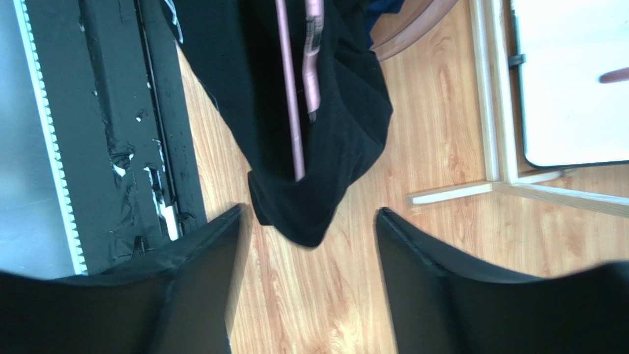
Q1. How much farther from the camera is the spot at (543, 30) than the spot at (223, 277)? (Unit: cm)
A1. That's about 31.0cm.

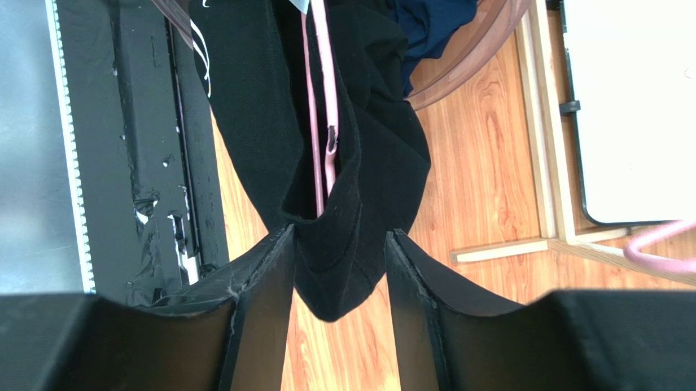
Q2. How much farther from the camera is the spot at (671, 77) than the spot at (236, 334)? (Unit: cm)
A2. That's about 36.6cm.

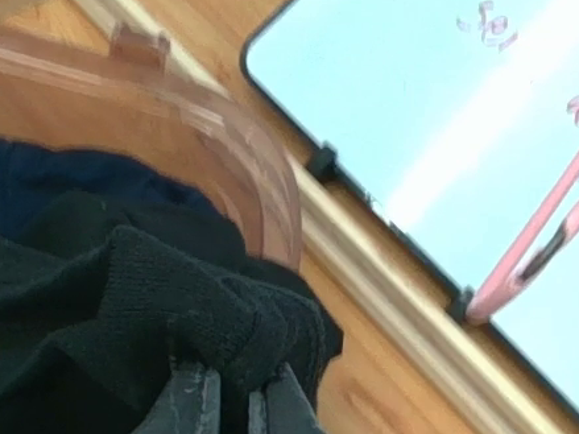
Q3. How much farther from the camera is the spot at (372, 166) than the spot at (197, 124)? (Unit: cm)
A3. That's about 8.5cm.

